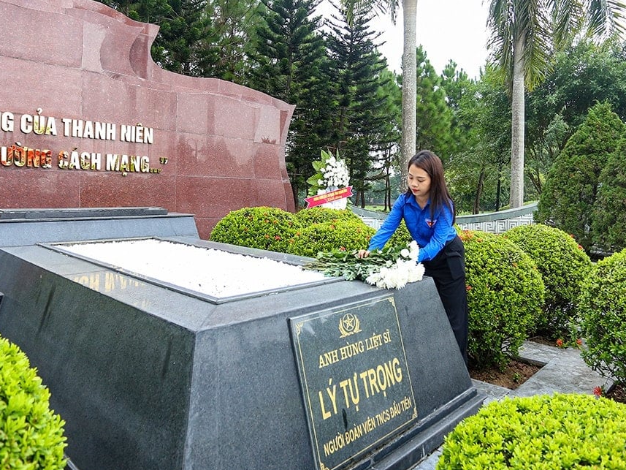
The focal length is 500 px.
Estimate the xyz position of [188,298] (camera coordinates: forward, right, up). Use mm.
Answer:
(2372, -604, -306)

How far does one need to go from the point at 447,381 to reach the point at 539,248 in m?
2.46

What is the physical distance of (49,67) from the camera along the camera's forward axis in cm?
567

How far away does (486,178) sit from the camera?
25643mm

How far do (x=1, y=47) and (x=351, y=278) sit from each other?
490cm

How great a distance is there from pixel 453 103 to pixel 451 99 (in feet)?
1.20

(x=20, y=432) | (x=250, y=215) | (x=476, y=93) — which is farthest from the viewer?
(x=476, y=93)

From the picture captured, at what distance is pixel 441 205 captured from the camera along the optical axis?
10.8ft

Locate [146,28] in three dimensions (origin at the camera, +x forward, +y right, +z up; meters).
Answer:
(6.84, -2.37, 2.94)

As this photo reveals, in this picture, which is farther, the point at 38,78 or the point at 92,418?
the point at 38,78

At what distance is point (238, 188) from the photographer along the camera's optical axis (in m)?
8.31

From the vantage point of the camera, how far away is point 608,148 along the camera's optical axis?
1086 centimetres

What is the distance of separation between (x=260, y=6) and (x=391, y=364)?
65.0 ft

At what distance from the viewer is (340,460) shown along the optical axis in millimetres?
2216

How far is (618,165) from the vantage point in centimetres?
992

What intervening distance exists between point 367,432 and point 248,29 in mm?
20285

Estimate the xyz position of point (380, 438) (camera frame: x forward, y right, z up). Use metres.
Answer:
(2.45, 0.32, -0.98)

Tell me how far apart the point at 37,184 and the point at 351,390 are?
16.2 feet

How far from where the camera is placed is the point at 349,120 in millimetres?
22137

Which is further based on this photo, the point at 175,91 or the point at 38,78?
the point at 175,91

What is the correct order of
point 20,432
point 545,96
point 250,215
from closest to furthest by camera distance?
point 20,432, point 250,215, point 545,96

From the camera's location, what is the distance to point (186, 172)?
24.5 ft

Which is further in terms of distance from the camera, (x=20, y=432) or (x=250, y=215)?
(x=250, y=215)
